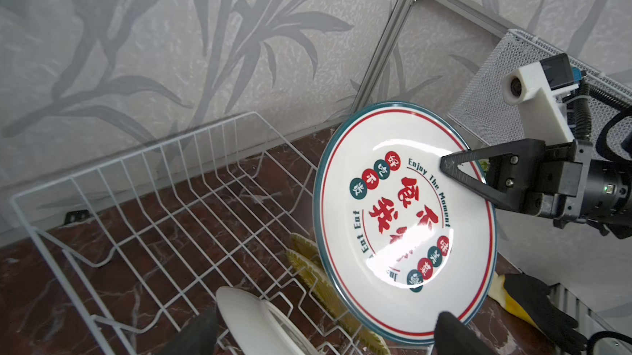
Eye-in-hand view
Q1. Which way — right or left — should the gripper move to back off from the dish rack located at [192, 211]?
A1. Right.

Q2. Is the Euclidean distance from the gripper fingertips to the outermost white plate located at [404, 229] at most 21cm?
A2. Yes.

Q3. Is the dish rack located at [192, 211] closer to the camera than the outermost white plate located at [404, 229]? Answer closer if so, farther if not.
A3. Farther.

